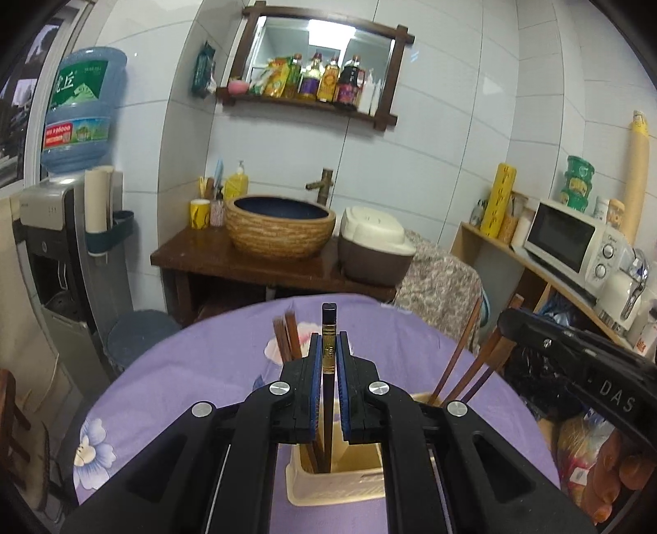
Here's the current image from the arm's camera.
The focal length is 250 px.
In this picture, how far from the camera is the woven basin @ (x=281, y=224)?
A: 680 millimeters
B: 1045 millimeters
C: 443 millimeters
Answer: A
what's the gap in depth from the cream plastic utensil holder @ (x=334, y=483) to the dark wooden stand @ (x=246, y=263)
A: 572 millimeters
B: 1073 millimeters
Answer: A
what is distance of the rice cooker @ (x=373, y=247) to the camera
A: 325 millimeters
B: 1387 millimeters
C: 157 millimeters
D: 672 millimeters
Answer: D
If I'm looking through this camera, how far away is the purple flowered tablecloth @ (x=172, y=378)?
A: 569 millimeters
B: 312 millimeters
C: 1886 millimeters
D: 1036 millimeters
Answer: B
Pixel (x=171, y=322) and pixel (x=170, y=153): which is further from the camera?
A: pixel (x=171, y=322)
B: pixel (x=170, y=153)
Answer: A
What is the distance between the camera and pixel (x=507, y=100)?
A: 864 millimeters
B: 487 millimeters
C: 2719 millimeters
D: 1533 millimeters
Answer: A
